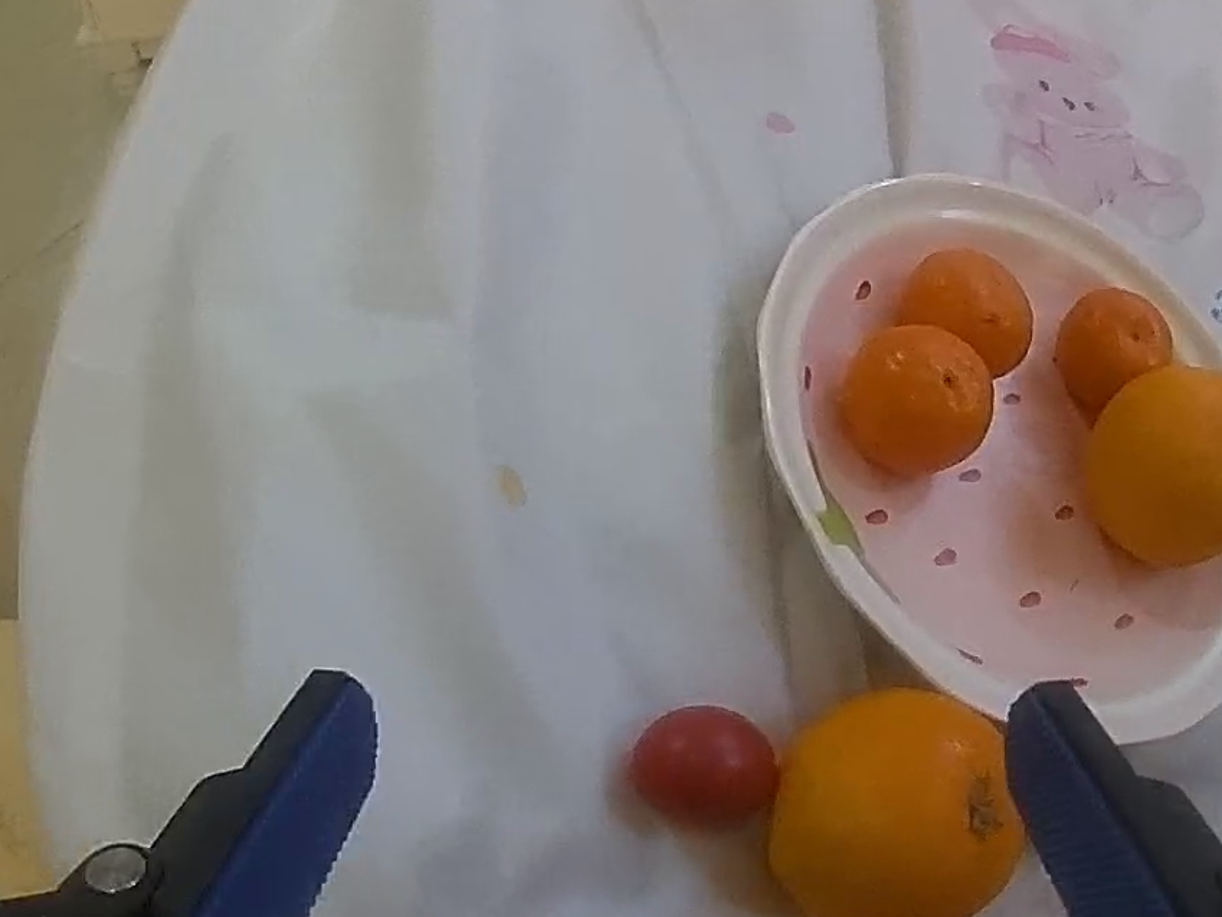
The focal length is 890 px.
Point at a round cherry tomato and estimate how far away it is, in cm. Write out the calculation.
Location: (701, 769)
Opposite edges: (628, 767), (777, 767)
Size in pixels = 777 - 628 = 149 px
Real size ≈ 3.4 cm
Distance = focal length * real size / size in pixels = 890 * 3.4 / 149 = 20.3 cm
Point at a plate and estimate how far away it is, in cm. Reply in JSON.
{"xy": [989, 580], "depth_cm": 25.5}
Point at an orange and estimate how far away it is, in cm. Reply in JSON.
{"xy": [894, 821], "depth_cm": 17.4}
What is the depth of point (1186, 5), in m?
0.43
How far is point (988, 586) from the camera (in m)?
0.25
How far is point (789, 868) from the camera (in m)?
0.18
